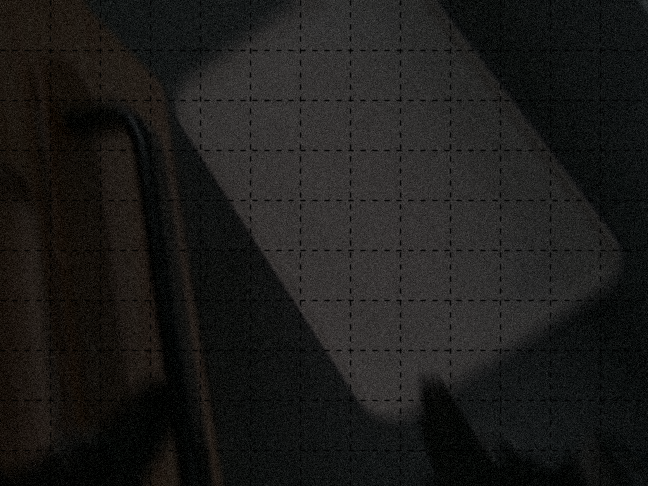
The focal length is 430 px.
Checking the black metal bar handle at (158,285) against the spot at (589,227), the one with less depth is the black metal bar handle at (158,285).
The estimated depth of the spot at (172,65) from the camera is 0.436 metres.
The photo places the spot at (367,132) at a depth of 0.416 metres.
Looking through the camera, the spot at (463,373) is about 0.399 metres away.
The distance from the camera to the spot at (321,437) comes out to 0.408 metres.
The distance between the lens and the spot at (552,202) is 0.399 metres.
